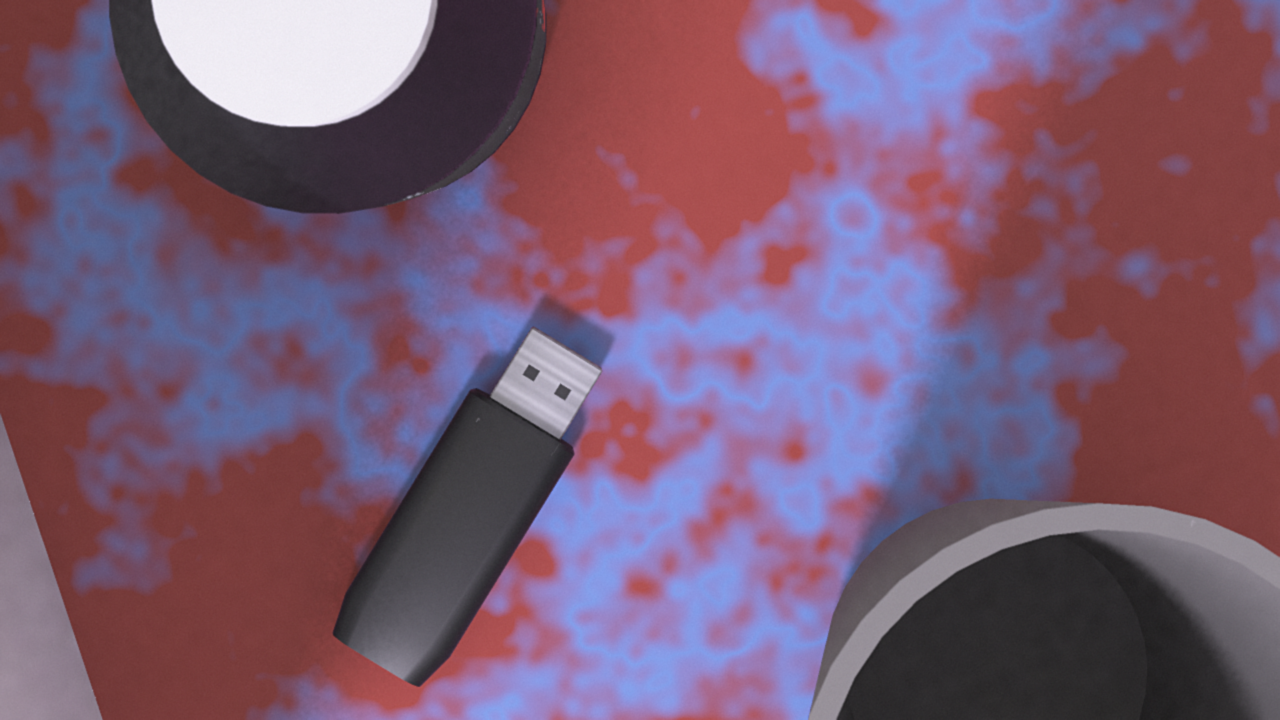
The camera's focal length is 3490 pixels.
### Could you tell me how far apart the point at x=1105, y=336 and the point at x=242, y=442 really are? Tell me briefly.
0.127m

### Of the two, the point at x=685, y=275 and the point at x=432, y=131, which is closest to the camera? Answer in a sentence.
The nearer one is the point at x=432, y=131.

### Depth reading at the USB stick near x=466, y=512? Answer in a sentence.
I'd say 0.500m.

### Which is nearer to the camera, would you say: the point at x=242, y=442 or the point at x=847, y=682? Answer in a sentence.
Pretty sure it's the point at x=847, y=682.

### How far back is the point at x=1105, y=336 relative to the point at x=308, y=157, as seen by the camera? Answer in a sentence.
Depth difference is 0.110m.

